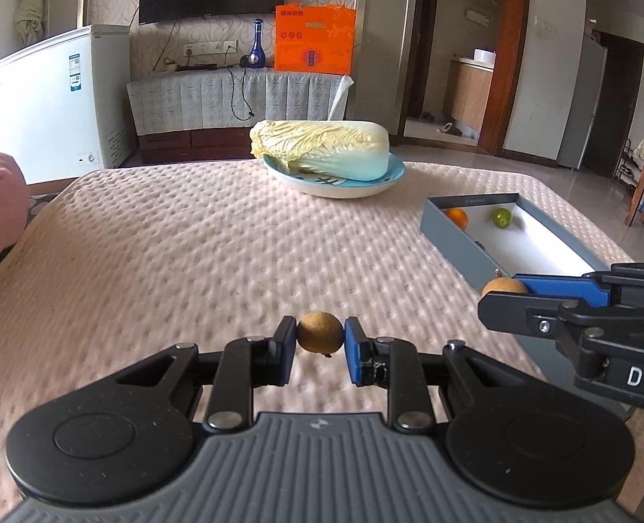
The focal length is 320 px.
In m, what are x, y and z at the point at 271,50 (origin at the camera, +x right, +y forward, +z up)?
(-0.304, 1.614, 1.264)

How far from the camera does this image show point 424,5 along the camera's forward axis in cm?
240.8

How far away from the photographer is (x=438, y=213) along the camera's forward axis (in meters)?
0.320

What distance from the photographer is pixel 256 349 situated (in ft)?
0.354

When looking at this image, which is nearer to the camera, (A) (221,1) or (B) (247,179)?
(B) (247,179)

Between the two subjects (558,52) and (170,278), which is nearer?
(170,278)

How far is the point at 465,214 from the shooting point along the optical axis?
34.4 centimetres

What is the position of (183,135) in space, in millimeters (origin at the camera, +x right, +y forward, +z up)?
(-757, 1548, 684)

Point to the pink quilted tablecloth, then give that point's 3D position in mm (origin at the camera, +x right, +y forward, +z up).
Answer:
(193, 247), at (-128, 302, 13)

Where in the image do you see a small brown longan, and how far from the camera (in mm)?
[320,333], 142 mm

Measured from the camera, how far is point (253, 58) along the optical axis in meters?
1.549

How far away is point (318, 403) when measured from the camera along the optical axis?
18.8cm

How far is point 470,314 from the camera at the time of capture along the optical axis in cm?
25.7

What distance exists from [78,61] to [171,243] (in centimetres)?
152.0

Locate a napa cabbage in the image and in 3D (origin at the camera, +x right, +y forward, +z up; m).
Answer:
(322, 150), at (0.000, 0.403, 0.145)

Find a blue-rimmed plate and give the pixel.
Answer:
(390, 176)

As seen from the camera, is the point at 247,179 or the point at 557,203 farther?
the point at 557,203

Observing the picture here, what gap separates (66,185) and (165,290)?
0.392m

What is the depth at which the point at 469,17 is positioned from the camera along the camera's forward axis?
2.468 metres

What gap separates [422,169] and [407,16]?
1.809m

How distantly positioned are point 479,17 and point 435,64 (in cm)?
85.8
